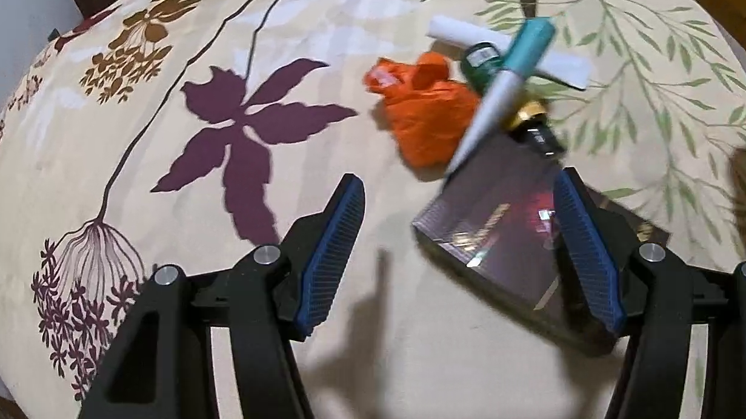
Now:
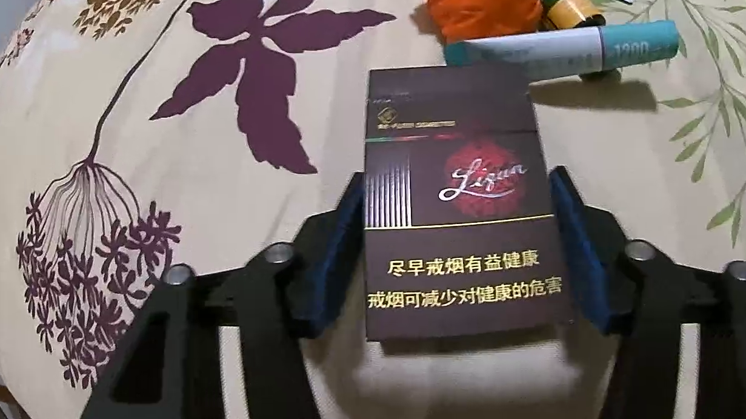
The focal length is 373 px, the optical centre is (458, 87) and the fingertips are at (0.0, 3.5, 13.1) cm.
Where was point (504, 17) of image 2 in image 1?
[440, 126]
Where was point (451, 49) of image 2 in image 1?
[397, 153]
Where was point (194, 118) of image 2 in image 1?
[188, 196]
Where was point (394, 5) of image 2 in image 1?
[356, 100]
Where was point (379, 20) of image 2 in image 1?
[342, 115]
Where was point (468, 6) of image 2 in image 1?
[410, 115]
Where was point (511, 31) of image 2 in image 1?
[448, 137]
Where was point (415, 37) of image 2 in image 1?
[373, 133]
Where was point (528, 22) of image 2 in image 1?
[465, 127]
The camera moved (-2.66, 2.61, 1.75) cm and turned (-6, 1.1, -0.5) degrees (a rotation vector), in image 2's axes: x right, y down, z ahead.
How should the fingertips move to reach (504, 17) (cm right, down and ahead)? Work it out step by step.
In image 1: (440, 126)
Lens distortion: small
Without the rotation = (440, 126) rotated by (6, -1.1, 0.5) degrees = (433, 87)
Parallax in x = 433 - 504 = -71 px
Pixels from centre = 433 - 458 = -25 px
Depth = (focal length * move right - pixels from centre * move ahead) / parallax = (373 * (-2.66) - (-25) * 1.75) / (-71) = (-992.18 - (-43.75)) / (-71) = -948.43 / (-71) = 13.4 cm
Right of the camera = (x - centre x) * depth / focal length = (504 - 458) * 13.4 / 373 = 1.7 cm
Down from the camera = (y - centre y) * depth / focal length = (17 - 87) * 13.4 / 373 = -2.5 cm
Offset = (right, down, depth) - fingertips = (1.7, -2.5, 13.4) - (0.0, 3.5, 13.1) = (1.7, -6.0, 0.3) cm
Would closing now pinch that exact spot? no
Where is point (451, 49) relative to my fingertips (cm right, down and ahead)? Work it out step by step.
In image 1: (397, 153)
Lens distortion: small
Without the rotation = (397, 153) rotated by (6, -1.1, 0.5) degrees = (390, 113)
Parallax in y = 113 - 49 = 64 px
Pixels from centre = 113 - 87 = 26 px
Depth = (focal length * move down - pixels from centre * move ahead) / parallax = (373 * 2.61 - 26 * 1.75) / 64 = (973.53 - 45.5) / 64 = 928.03 / 64 = 14.5 cm
Right of the camera = (x - centre x) * depth / focal length = (451 - 458) * 14.5 / 373 = -0.3 cm
Down from the camera = (y - centre y) * depth / focal length = (49 - 87) * 14.5 / 373 = -1.5 cm
Offset = (right, down, depth) - fingertips = (-0.3, -1.5, 14.5) - (0.0, 3.5, 13.1) = (-0.3, -5.0, 1.4) cm
Would closing now pinch that exact spot? no
